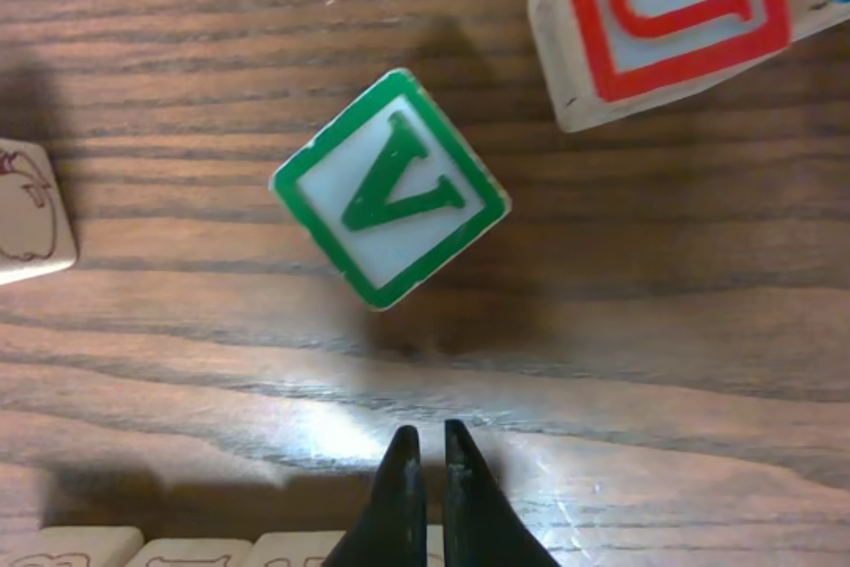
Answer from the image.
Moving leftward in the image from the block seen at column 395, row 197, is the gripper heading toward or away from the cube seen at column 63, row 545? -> toward
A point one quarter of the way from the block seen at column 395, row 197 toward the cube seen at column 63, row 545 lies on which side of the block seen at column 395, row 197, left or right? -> left
